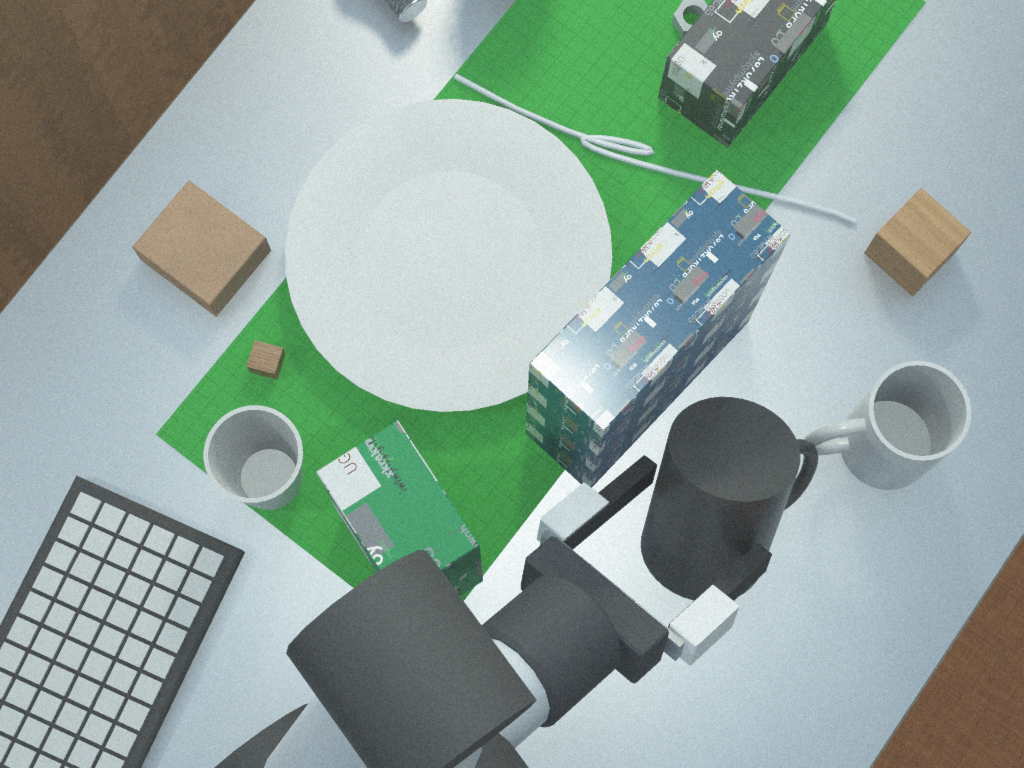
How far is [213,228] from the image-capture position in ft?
4.270

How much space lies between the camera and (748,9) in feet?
4.243

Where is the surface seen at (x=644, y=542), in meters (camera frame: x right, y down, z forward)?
(0.089, 0.107, 1.229)

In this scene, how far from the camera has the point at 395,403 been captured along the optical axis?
1.305m

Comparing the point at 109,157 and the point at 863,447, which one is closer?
the point at 863,447

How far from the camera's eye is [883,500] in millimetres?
1290

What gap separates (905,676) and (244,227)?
0.560m

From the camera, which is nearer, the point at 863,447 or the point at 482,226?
the point at 863,447

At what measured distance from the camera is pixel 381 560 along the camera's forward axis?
1.107 meters

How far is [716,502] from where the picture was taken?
1.139m

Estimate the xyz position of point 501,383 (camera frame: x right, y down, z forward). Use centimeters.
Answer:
(-0.7, 0.0, 129.1)

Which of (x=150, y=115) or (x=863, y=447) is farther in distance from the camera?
(x=150, y=115)

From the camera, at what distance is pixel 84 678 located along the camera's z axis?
1246 mm

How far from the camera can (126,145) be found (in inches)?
74.78

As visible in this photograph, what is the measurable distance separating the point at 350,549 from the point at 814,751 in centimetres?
34.9

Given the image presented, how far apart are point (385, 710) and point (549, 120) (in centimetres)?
63.1

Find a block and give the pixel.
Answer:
(917,242)

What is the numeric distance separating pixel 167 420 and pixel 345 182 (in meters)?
0.215
